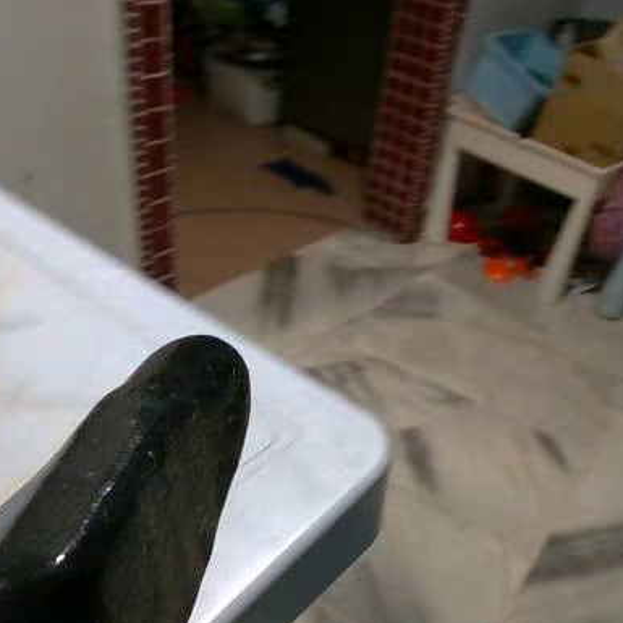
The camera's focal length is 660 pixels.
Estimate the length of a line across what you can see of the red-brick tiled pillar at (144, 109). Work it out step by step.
Real span ≈ 6.5 cm
Opposite edges: (130, 110), (172, 108)
Apparent span = √((172 - 130)² + (110 - 108)²) = 42 px
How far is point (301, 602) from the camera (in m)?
0.219
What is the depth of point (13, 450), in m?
0.214
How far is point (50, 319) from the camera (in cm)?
27.6
